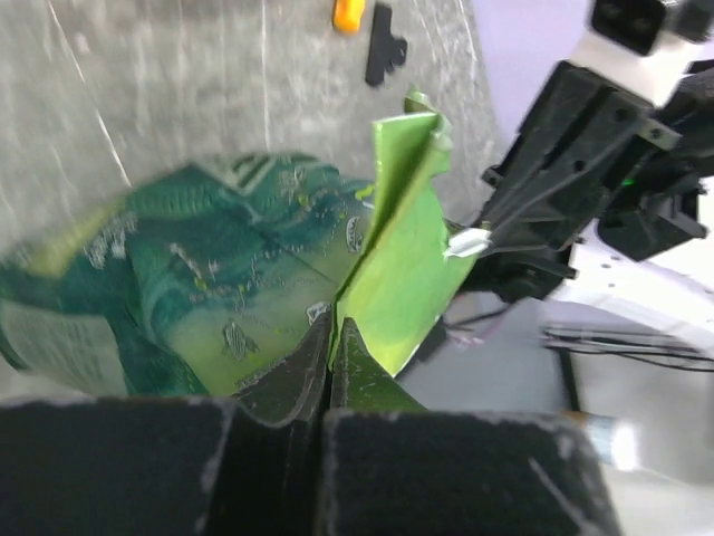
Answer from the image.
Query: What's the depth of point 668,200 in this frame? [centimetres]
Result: 33.7
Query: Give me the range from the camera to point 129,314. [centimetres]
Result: 22.0
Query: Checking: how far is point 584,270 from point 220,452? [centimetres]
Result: 49.7
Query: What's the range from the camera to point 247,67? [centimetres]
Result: 36.1
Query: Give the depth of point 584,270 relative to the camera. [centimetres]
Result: 46.2
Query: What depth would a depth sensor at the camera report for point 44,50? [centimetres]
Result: 25.6
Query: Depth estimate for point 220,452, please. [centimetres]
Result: 3.4
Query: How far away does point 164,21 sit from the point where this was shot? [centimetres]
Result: 31.0
